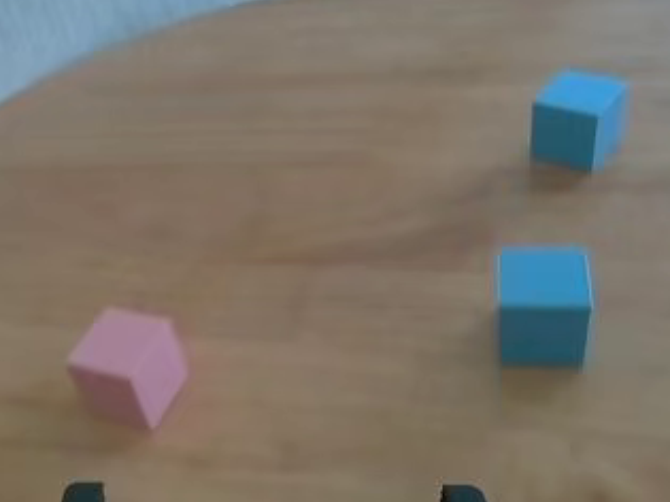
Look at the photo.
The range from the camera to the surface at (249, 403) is 310 mm.
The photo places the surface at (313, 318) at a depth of 342 mm.
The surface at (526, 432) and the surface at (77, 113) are 346 mm apart.
